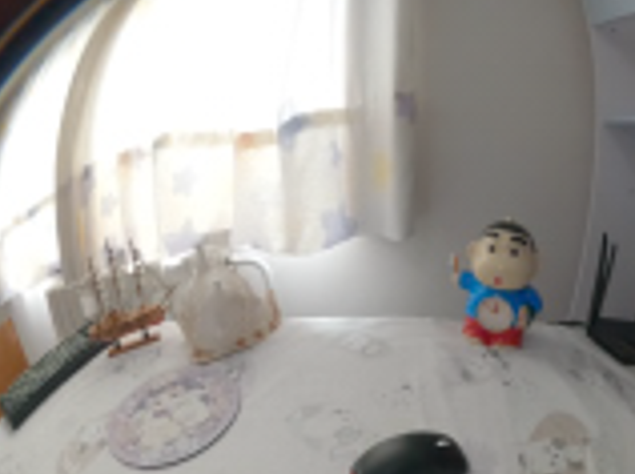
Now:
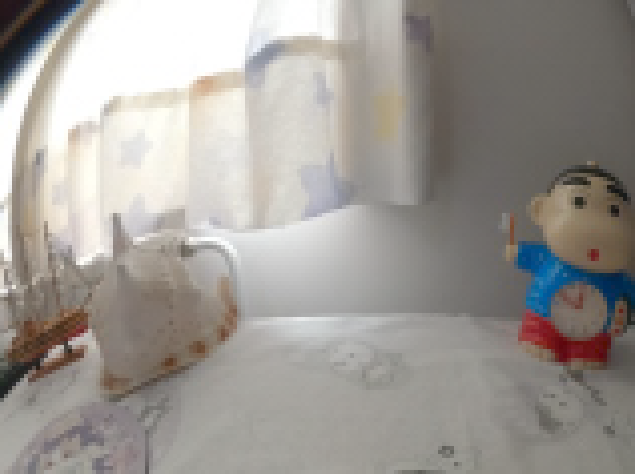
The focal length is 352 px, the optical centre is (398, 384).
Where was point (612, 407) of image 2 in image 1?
[514, 371]
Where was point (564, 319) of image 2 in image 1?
[487, 319]
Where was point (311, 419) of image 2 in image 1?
[335, 372]
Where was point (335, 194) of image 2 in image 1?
[344, 230]
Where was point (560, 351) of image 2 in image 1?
[485, 339]
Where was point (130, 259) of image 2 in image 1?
[217, 276]
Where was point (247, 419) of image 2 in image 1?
[298, 372]
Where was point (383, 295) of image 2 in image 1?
[377, 302]
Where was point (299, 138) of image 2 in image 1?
[320, 192]
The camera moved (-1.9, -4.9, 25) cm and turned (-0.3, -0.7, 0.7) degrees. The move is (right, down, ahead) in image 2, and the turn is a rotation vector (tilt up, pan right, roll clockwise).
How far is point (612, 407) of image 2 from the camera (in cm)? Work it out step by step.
In image 1: (514, 371)
Lens distortion: too large to triangulate
Estimated depth ~ 30.3 cm
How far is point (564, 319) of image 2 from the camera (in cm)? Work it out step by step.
In image 1: (487, 319)
Lens distortion: too large to triangulate
Estimated depth ~ 34.4 cm
